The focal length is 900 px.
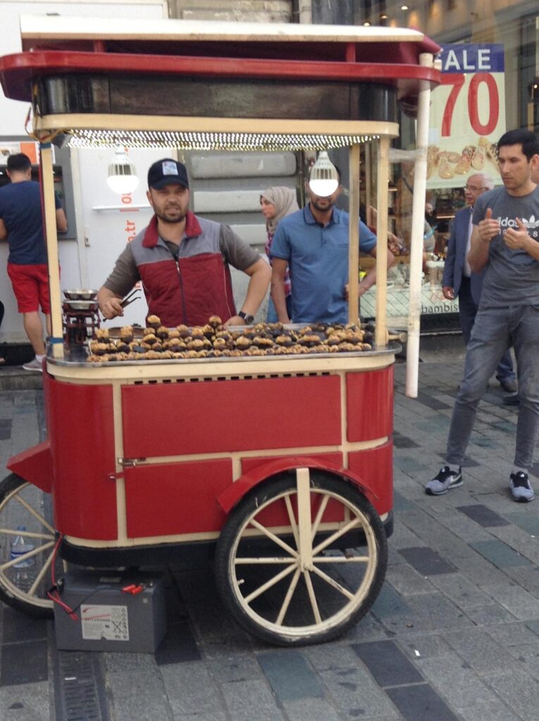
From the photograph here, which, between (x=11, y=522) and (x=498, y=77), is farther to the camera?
(x=498, y=77)

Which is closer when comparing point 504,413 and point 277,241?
point 277,241

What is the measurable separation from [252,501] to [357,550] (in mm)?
1176

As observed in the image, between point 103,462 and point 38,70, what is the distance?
137 centimetres

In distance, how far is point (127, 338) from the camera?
3.50 metres

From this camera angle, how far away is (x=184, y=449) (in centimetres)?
329

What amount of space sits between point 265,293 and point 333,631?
1633 mm

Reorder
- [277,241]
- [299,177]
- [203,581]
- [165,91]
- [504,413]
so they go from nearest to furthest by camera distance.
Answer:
[165,91], [203,581], [277,241], [504,413], [299,177]

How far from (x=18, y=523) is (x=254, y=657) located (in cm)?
180

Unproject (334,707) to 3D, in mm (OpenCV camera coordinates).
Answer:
(215, 1154, 2984)

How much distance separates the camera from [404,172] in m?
7.27

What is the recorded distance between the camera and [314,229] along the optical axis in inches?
198

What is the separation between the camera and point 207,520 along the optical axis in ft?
11.0

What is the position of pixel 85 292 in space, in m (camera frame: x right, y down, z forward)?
(-0.78, -0.29, 3.83)

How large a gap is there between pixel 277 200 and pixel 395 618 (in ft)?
12.0

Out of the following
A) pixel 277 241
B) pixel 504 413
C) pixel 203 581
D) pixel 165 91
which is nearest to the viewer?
pixel 165 91

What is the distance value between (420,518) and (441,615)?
1090mm

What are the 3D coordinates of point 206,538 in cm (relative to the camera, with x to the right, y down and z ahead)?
(-23, 67, 337)

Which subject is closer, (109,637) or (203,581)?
(109,637)

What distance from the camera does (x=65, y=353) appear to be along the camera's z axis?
11.7 feet

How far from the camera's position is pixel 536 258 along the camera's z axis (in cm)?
470

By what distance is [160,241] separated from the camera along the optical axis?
4.12 metres

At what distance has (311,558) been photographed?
3.38 metres
